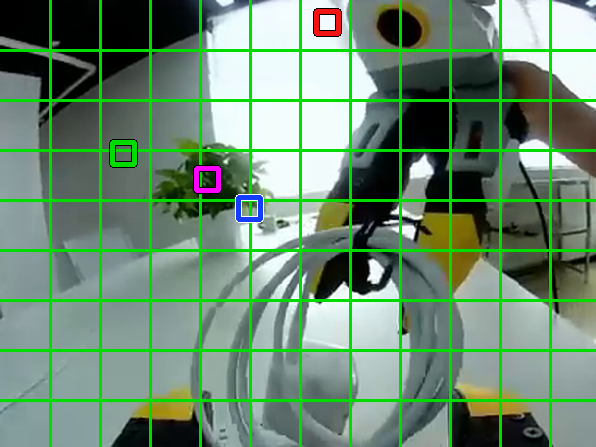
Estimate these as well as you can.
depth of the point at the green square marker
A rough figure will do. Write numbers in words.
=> Two hundred fifty-one centimetres.
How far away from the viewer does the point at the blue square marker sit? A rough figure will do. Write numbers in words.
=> Ninety-three centimetres.
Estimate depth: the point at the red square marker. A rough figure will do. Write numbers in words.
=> Two hundred eighteen centimetres.
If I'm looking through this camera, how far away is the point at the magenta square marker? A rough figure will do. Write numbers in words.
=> Eighty-four centimetres.
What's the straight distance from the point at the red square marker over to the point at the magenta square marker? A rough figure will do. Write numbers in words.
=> Two hundred eleven centimetres.
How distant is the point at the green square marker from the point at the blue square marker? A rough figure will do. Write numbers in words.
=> Two hundred twenty-seven centimetres.
